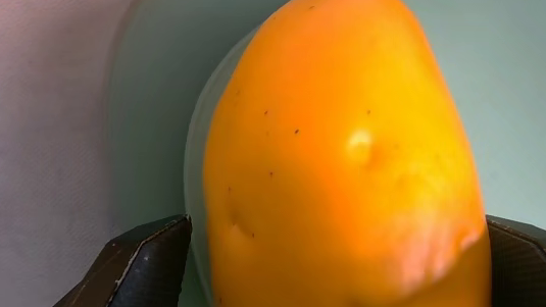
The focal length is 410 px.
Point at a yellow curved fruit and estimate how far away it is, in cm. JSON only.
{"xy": [345, 200], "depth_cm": 6.5}
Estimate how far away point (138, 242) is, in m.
0.075
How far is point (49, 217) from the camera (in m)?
0.104
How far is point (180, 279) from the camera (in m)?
0.092
